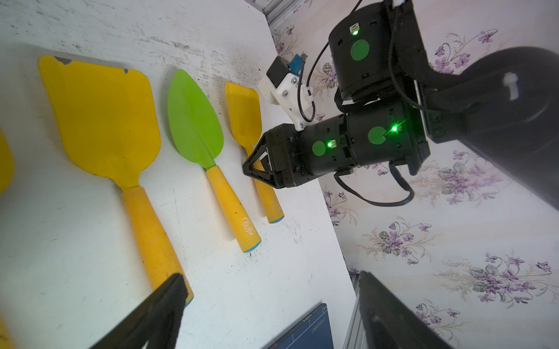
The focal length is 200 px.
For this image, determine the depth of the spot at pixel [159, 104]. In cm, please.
21.9 cm
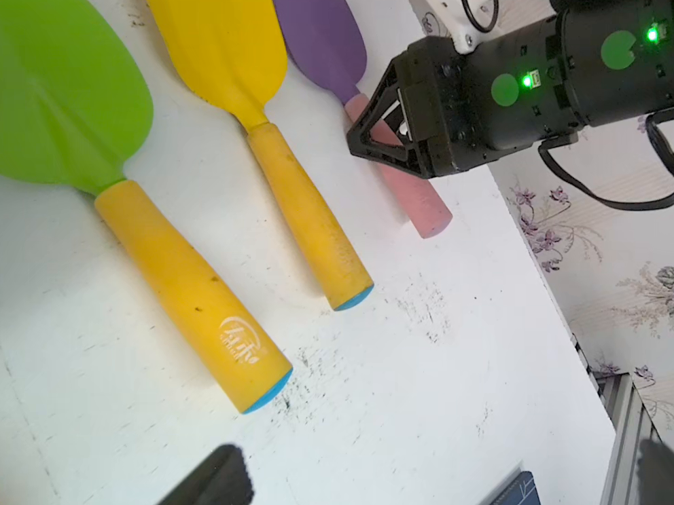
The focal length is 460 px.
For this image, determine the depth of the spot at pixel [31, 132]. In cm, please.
21.0 cm
